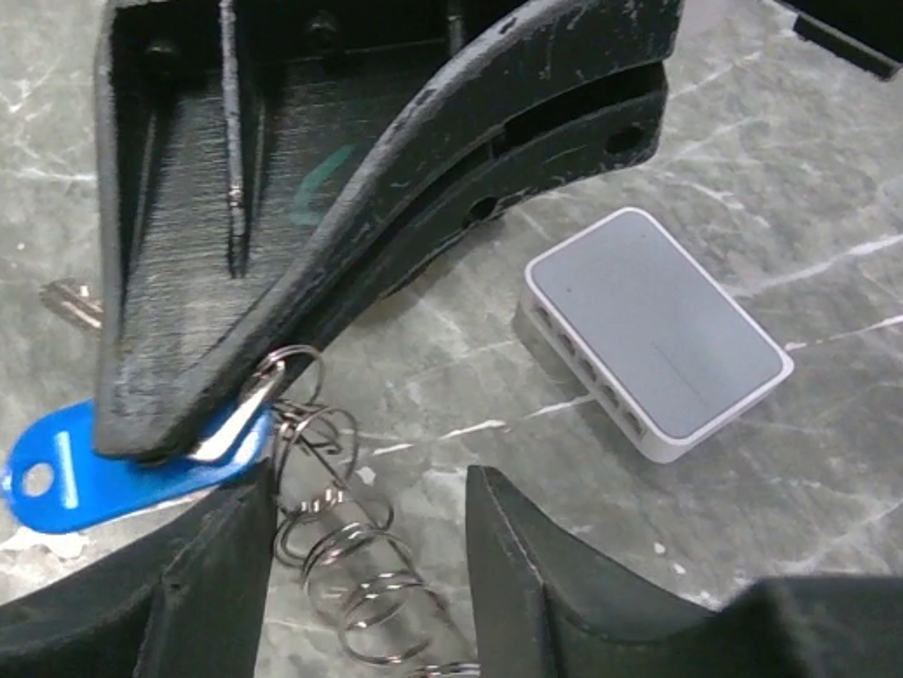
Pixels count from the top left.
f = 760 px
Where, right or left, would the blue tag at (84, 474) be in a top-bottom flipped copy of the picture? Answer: Left.
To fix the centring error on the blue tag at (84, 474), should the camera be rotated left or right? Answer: Left.
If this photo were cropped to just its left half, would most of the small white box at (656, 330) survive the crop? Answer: No.
